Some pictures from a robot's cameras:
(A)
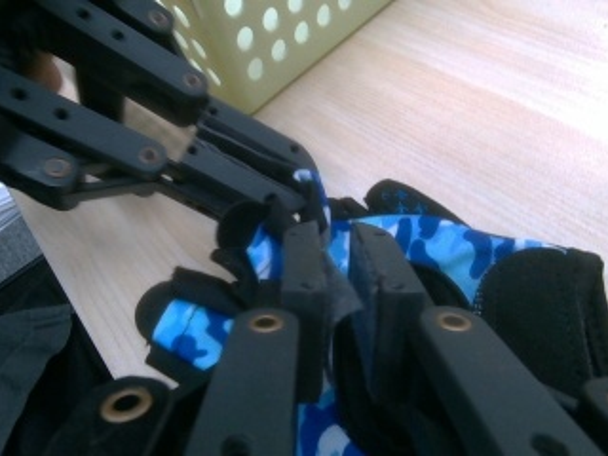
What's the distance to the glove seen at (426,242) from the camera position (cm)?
12.1
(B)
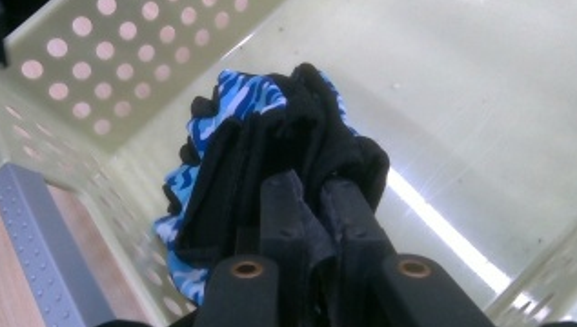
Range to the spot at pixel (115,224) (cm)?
16.3
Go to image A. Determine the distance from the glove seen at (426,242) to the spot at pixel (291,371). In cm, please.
7.8
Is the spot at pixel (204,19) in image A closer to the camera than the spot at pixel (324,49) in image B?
yep
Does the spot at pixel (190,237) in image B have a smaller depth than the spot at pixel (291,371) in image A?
nope
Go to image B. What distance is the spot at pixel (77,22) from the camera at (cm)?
17.8
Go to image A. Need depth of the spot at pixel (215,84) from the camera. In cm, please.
20.0
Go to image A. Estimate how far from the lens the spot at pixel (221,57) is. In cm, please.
17.5
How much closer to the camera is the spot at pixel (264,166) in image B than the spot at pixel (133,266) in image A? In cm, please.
7.8
